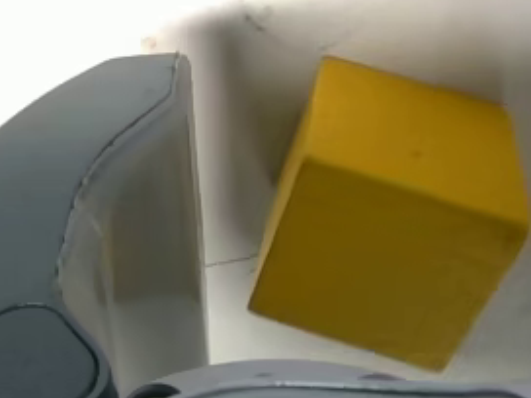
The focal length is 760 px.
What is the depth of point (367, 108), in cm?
14.5
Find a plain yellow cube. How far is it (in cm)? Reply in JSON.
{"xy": [397, 227], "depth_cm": 12.9}
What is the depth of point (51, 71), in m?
0.18
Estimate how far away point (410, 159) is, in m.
0.13
